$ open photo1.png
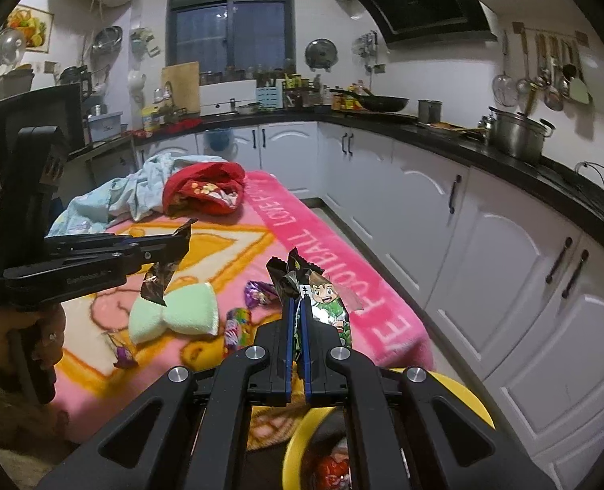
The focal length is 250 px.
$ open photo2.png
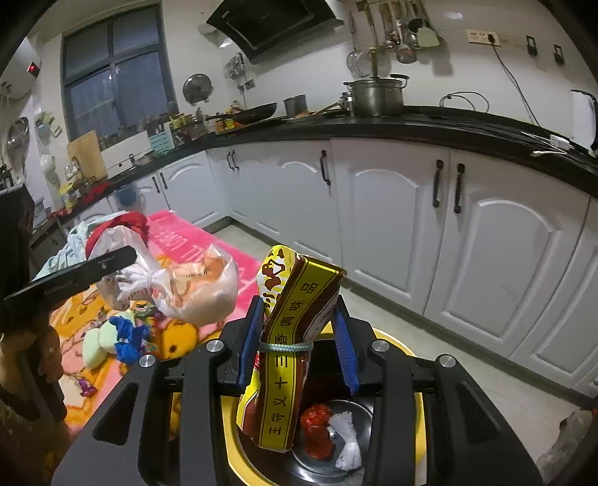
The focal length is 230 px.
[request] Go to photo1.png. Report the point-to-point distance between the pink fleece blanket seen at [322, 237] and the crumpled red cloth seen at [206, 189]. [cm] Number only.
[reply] 27.8
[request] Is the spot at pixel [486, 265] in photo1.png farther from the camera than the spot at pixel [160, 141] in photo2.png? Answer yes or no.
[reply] No
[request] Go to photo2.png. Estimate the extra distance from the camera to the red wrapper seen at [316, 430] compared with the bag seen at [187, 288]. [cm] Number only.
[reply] 20.3
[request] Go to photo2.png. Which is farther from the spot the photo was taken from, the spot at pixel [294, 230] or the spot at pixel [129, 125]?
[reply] spot at pixel [129, 125]
